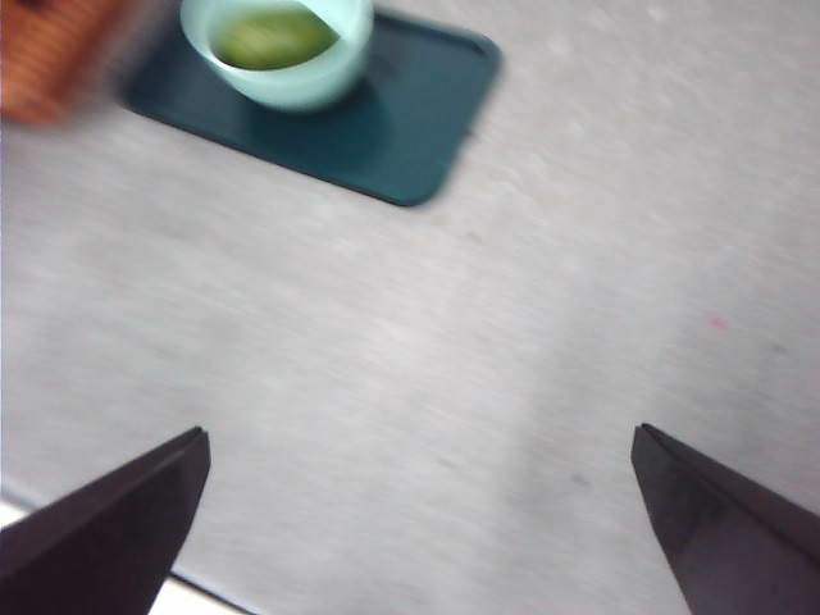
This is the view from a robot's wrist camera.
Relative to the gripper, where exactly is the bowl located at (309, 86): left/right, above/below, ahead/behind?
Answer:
left: 76 millimetres, up: 69 millimetres, forward: 321 millimetres
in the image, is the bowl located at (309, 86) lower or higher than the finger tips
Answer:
higher
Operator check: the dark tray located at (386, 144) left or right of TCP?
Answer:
left
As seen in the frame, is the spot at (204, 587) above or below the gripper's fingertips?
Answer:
below
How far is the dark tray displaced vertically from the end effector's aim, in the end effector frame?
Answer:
up: 30 millimetres
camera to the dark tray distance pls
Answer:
421 millimetres
